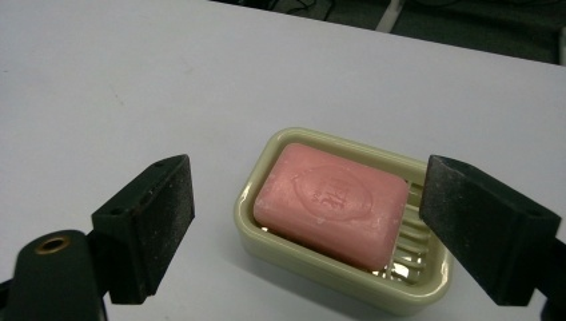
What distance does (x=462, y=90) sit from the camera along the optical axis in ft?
0.83

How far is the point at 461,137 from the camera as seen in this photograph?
0.23 metres

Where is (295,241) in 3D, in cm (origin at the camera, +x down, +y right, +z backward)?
(4.5, 0.7, -16.1)

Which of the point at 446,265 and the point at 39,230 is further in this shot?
the point at 39,230

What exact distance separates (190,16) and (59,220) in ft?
0.85

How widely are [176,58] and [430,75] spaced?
25.3 cm

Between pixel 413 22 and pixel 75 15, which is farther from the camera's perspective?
pixel 413 22

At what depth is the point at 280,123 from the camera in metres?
0.25

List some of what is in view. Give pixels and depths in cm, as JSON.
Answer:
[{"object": "pink soap", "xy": [331, 202], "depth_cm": 15.7}]

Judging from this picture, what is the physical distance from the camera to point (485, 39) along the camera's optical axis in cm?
132.0

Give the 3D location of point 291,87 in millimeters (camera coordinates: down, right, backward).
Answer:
(-67, 9, -270)

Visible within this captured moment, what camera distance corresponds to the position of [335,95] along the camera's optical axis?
261 millimetres

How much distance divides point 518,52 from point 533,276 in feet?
5.33

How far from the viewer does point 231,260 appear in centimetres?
18.7

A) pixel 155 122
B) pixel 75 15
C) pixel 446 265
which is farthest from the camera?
pixel 75 15

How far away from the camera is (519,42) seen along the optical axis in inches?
51.04

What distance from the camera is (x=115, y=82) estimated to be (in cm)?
29.2

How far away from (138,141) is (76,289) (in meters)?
0.22
